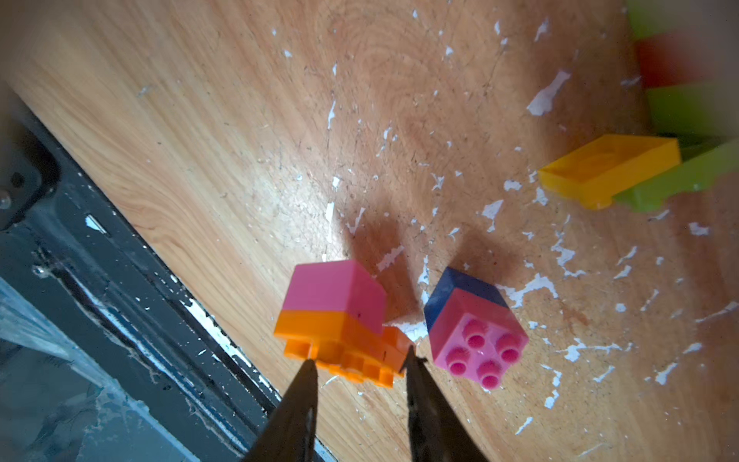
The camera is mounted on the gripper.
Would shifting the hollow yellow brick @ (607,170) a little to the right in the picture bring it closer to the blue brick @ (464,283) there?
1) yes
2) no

2

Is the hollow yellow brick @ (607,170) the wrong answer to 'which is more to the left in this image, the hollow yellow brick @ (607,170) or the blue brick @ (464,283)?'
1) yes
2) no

1

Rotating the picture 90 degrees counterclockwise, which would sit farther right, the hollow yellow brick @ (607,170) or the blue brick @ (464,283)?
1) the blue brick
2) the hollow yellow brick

1

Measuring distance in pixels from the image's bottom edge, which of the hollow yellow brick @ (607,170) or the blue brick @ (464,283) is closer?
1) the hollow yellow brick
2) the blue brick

2

